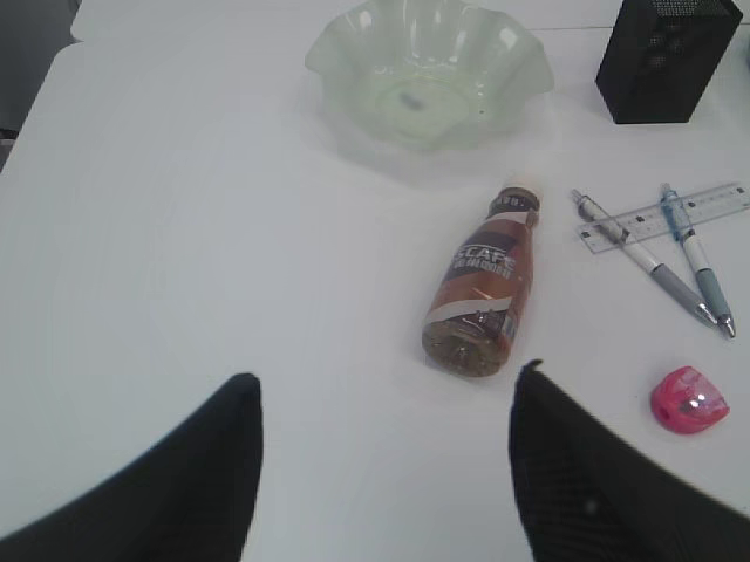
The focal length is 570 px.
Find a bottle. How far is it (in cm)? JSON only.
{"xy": [475, 313], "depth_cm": 35.3}
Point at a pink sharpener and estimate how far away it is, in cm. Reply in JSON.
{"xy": [688, 404], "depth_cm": 36.3}
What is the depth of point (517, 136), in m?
0.54
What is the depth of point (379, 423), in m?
0.37
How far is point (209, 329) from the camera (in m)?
0.41
